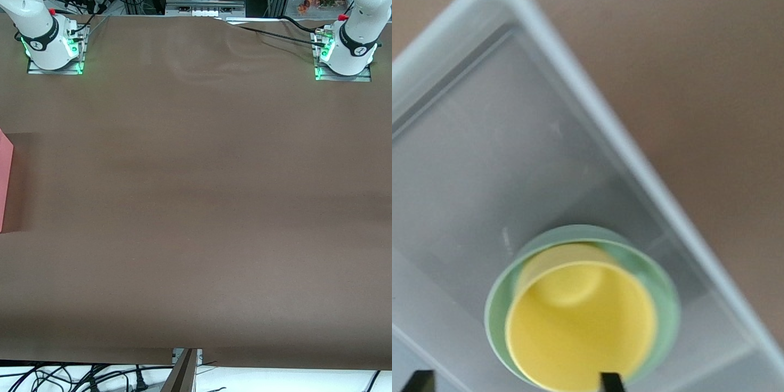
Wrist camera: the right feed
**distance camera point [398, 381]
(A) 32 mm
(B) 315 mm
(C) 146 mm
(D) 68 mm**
(B)

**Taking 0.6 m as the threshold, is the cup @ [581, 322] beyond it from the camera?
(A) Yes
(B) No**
(B)

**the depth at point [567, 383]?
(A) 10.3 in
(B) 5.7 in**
(A)

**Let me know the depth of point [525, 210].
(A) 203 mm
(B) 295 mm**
(B)

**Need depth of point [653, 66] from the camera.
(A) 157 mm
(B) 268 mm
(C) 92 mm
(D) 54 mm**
(B)

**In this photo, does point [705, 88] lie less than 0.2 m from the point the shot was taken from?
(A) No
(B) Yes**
(A)

